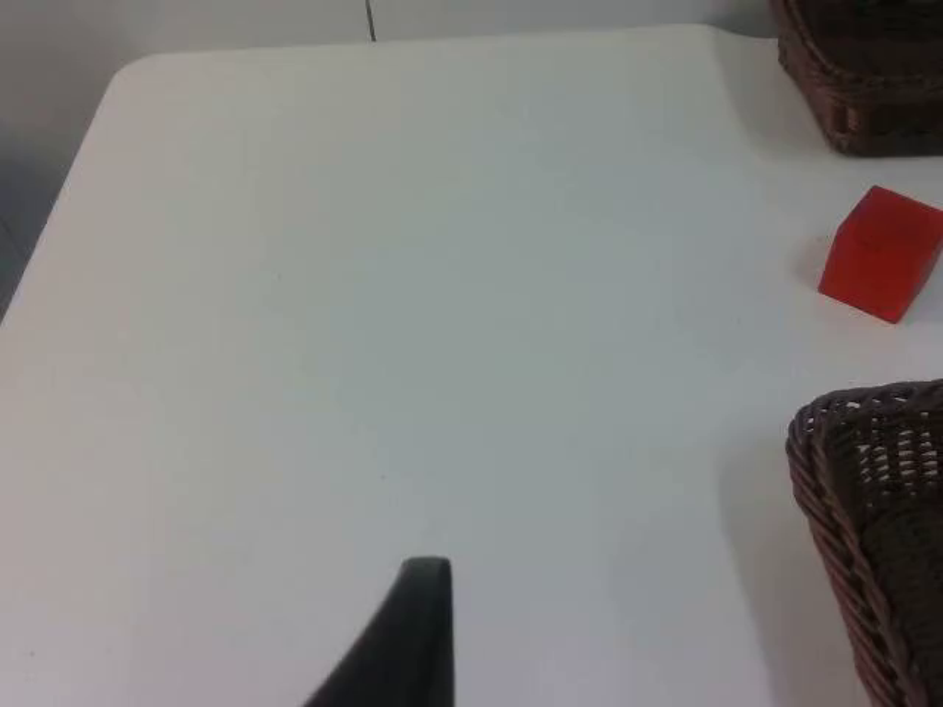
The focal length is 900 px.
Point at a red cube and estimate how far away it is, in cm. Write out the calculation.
Location: (886, 249)
Edges: (859, 309), (907, 198)
Apparent size = sqrt((907 - 859)^2 + (309 - 198)^2) = 121 px
True size: about 6.7 cm
Distance from the camera = focal length * true size / apparent size = 900 * 6.7 / 121 = 49.8 cm
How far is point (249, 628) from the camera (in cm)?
42.6
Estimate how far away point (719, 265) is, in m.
0.565
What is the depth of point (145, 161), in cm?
66.7
